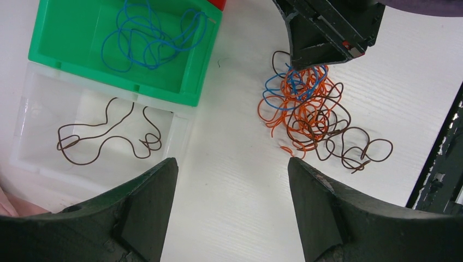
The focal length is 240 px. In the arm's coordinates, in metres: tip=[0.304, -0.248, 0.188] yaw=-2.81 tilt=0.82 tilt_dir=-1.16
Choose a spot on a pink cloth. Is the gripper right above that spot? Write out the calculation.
Pink cloth: at (15, 207)
Spot straight below the gripper: (245, 136)
Offset right in the picture ≈ -0.333 m
Offset up in the picture ≈ -0.100 m
Picture right, in the arm's axes = (cos(yaw), sin(yaw)) = (cos(-2.81), sin(-2.81)) = (-0.946, -0.326)
Picture up, in the arm's axes = (-sin(yaw), cos(yaw)) = (0.326, -0.946)
Move = offset right · picture right + offset up · picture up = -0.333 · (-0.946, -0.326) + (-0.100) · (0.326, -0.946) = (0.282, 0.203) m
Goal = tip + move = (0.304, -0.248) + (0.282, 0.203) = (0.586, -0.045) m
Distance to move = √(0.282² + 0.203²) = 0.347 m
Lined up (within 0.02 m)? 0.347 ≥ 0.02, so no
